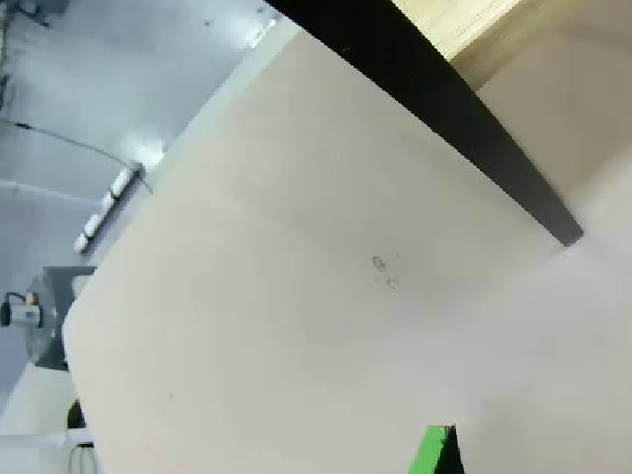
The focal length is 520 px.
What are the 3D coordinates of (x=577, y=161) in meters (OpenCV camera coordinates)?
(0.118, -0.037, 0.216)

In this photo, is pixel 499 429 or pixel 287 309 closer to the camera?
pixel 499 429

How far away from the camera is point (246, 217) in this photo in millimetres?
324

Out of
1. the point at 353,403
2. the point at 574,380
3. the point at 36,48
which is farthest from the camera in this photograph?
the point at 36,48

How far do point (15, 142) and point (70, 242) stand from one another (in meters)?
0.673

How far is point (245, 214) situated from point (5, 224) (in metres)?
2.468

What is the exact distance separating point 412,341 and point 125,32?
7.068ft

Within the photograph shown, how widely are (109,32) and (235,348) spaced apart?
219.3cm

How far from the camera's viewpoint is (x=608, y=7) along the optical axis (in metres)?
0.212

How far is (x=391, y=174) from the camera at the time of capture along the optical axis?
271 millimetres

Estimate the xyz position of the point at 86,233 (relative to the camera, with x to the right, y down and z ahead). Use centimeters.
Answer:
(-101.5, -3.8, 216.3)

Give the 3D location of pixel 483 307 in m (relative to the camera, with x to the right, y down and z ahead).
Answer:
(0.078, 0.032, 0.232)

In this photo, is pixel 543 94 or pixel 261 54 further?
pixel 261 54

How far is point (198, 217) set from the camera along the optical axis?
1.148 ft

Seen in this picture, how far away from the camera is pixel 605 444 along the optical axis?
0.188m

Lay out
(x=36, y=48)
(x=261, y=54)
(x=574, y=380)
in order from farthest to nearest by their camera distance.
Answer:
(x=36, y=48) → (x=261, y=54) → (x=574, y=380)

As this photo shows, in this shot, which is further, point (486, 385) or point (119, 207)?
point (119, 207)

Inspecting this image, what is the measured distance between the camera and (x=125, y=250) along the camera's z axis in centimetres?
39.6

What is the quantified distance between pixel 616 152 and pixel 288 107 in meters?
0.194

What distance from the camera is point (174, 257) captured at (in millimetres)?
358

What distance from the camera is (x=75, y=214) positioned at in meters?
2.219

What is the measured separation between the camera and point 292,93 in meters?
0.321

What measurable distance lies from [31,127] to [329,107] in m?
2.528
